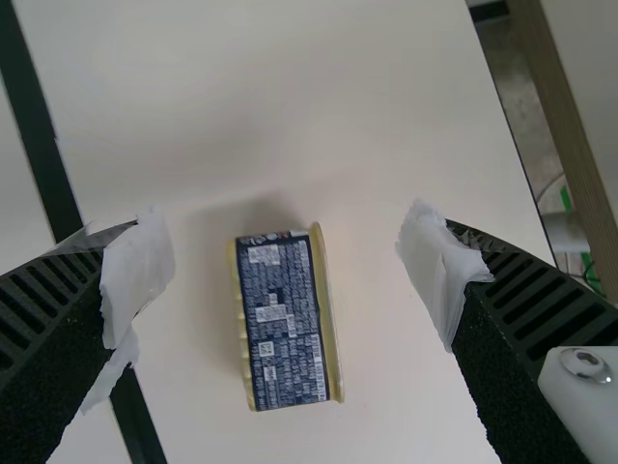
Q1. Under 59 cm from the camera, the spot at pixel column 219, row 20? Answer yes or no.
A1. Yes.

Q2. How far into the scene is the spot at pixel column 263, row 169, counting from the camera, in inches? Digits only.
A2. 9.8

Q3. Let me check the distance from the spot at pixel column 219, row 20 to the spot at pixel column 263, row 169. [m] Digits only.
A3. 0.103

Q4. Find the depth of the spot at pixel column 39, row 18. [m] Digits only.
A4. 0.231

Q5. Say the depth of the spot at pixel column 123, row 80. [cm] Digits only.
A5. 23.7

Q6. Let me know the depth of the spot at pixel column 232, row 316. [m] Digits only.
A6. 0.239

